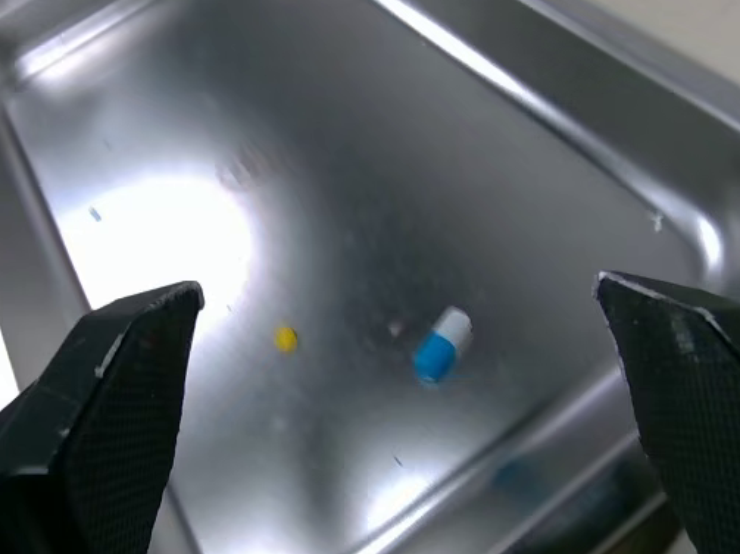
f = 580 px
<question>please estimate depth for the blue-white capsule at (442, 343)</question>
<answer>15.0 centimetres</answer>
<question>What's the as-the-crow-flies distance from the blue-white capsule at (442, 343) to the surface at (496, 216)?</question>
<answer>4.2 centimetres</answer>
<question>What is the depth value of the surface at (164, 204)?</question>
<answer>19.1 centimetres</answer>
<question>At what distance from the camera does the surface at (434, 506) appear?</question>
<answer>13.2 centimetres</answer>
